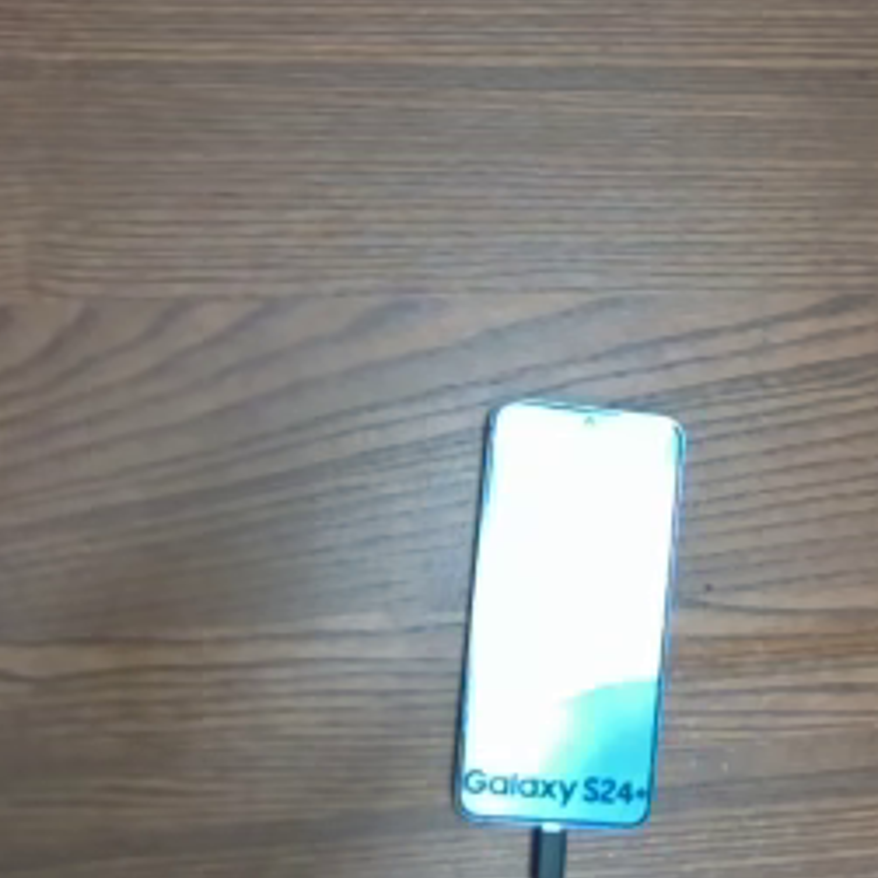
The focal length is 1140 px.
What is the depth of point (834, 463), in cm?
46.3
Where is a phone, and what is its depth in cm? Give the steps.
Position in the image: (582, 463)
Edges: (551, 822), (587, 411)
Span in the image = sqrt((587 - 551)^2 + (822 - 411)^2) = 413 px
Real span ≈ 15.7 cm
Depth = focal length * real span / span in the image = 1140 * 15.7 / 413 = 43.3 cm
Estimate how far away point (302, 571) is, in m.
0.422
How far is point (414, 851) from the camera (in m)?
0.426
